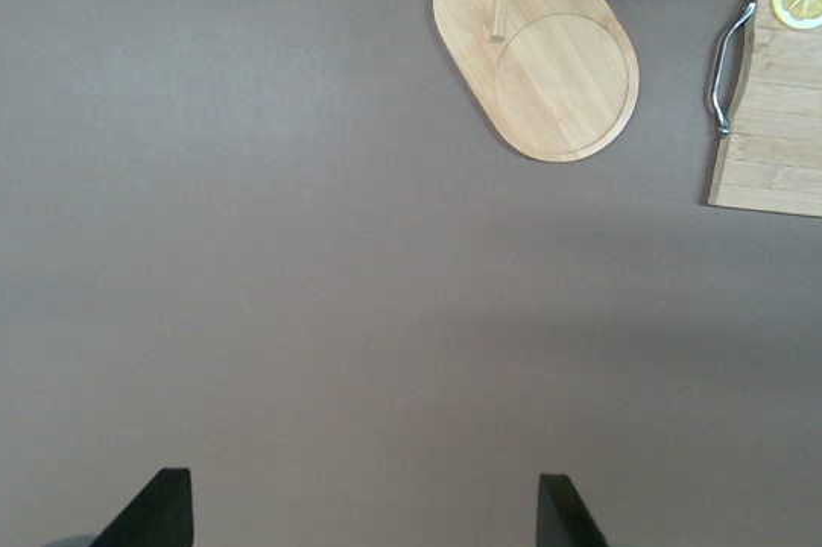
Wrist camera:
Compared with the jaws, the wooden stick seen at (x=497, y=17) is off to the right.
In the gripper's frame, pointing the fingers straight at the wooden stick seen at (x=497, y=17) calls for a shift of 7.0 cm right and 21.1 cm up.
